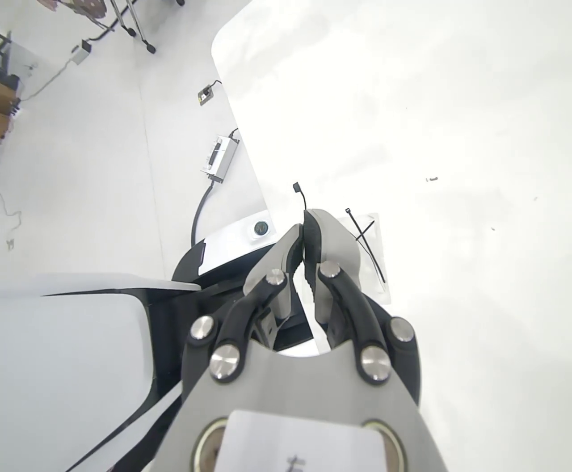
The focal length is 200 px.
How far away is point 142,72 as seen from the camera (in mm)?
1799

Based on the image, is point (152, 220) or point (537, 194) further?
point (152, 220)

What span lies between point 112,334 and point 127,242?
66.64 inches

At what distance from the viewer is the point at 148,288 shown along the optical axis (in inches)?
15.57

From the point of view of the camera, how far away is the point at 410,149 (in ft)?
0.807

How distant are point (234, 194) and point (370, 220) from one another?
1083mm

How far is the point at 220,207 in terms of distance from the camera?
4.010ft

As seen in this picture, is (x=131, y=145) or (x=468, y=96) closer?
(x=468, y=96)

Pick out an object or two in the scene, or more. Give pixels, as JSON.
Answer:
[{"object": "black zip tie", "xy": [296, 187]}, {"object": "clear plastic bag", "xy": [378, 233]}]

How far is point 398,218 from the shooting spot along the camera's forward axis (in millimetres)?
238

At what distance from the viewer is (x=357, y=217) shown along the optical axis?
0.839 feet

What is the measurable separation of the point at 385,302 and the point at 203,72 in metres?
1.925

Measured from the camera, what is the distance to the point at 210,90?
1.415 metres

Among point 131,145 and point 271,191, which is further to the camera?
point 131,145

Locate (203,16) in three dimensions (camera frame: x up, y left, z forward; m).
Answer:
(1.624, 0.794, 1.583)

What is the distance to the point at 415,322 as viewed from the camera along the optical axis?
8.49 inches

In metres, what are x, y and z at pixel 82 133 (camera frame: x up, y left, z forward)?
(0.887, 2.254, 2.024)

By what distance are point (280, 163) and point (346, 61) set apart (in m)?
0.180
